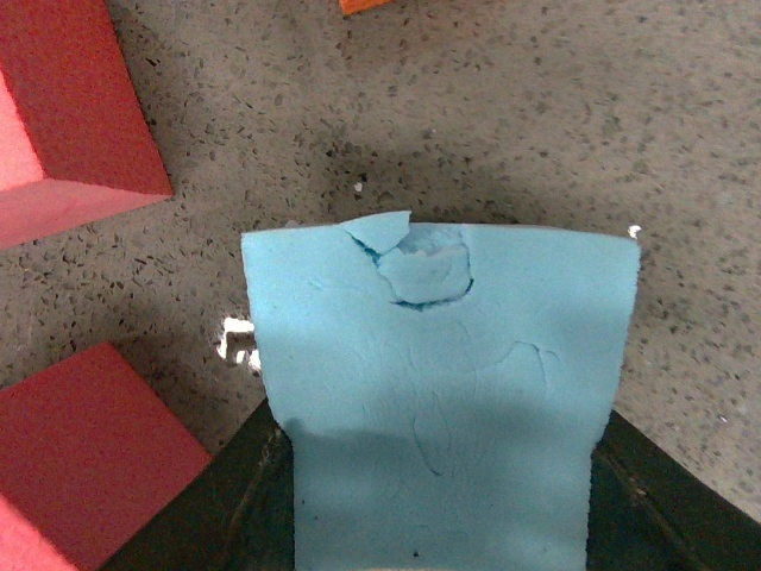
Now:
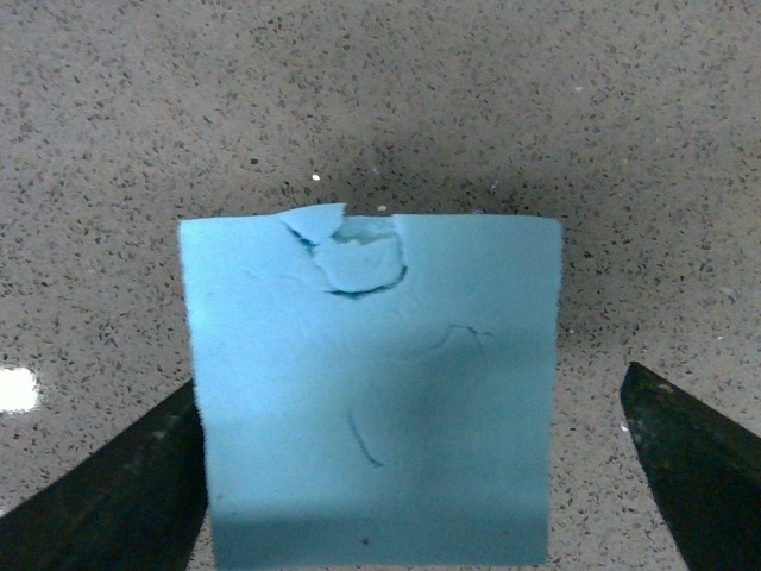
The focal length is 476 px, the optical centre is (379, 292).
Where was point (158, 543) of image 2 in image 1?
on the gripper
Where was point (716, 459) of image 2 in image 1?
on the gripper
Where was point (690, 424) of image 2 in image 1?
on the gripper
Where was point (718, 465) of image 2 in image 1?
on the gripper
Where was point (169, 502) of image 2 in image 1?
on the gripper
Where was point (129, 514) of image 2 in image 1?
on the gripper
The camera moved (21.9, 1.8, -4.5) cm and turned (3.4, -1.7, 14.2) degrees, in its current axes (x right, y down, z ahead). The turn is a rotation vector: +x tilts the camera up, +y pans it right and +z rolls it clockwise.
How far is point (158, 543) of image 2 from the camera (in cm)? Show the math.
Match in image 1: it moves with the camera, so can't triangulate
Depth by eye: about 7.3 cm
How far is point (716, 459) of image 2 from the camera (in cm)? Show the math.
Match in image 1: it moves with the camera, so can't triangulate
Depth by eye: about 7.5 cm
